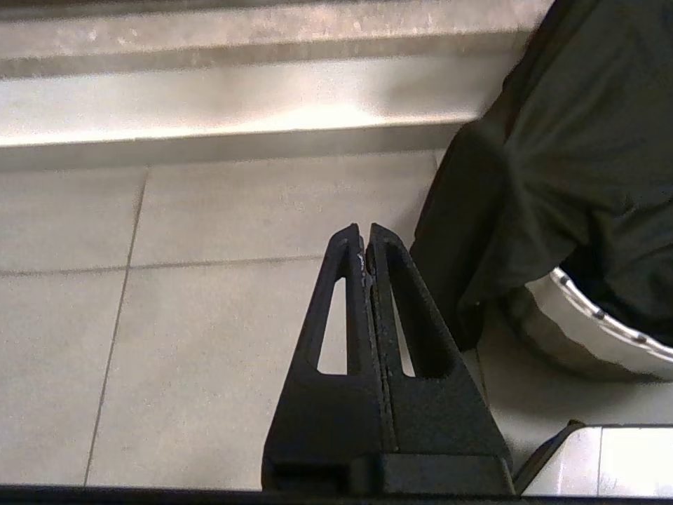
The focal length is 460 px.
What distance is the black cloth located at (x=603, y=162) from the camera at?
A) 23 cm B) 47 cm C) 6 cm D) 12 cm
=> B
Straight-line distance, the spot at (x=172, y=204) to the black cloth located at (x=603, y=162)?
A) 75 cm B) 259 cm C) 481 cm D) 140 cm
=> A
Give me the depth of the spot at (x=647, y=222).
A) 45 cm B) 11 cm C) 22 cm D) 6 cm
=> A
In this picture, how far from the camera is the spot at (x=455, y=48)?
A) 127 cm B) 75 cm C) 212 cm
=> B
Say the depth of the spot at (x=265, y=88).
A) 84 cm B) 52 cm C) 133 cm D) 33 cm
=> A
